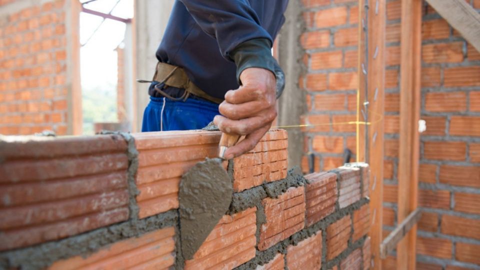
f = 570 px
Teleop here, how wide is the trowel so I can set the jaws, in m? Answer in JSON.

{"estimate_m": 0.082}

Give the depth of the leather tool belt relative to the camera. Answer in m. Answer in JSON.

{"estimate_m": 1.270}

